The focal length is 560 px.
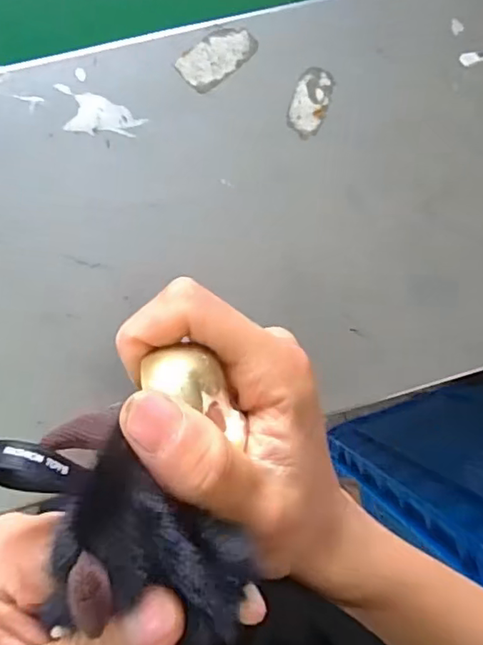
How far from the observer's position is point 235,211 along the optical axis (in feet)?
1.05

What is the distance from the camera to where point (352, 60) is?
32.8 centimetres

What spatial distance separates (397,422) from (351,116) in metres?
0.78

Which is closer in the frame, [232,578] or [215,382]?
[232,578]

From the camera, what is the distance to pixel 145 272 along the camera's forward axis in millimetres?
314

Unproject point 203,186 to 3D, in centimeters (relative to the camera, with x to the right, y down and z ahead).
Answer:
(-2.2, -8.0, 31.6)

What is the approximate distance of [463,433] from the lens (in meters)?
0.89

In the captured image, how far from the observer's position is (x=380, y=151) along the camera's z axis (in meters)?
0.33

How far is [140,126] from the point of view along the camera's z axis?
30.7 cm

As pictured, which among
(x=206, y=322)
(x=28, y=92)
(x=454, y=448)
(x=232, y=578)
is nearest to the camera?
(x=232, y=578)

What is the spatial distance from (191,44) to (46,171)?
0.11 meters

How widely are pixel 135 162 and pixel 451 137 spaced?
188mm

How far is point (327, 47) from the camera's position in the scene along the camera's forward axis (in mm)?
324

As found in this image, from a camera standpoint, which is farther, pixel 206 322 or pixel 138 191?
pixel 138 191

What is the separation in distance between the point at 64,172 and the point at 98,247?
0.05 m

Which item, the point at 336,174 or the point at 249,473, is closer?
the point at 249,473

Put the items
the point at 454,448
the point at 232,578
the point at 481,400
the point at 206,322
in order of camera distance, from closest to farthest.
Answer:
1. the point at 232,578
2. the point at 206,322
3. the point at 454,448
4. the point at 481,400

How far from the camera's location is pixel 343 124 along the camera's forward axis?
0.33 m

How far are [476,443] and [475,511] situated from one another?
0.20 meters

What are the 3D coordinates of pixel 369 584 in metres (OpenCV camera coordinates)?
(0.052, 0.107, 0.253)

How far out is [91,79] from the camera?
11.86 inches

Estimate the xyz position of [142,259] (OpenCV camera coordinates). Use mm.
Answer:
(-57, -36, 313)

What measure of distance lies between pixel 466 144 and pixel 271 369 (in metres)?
0.22
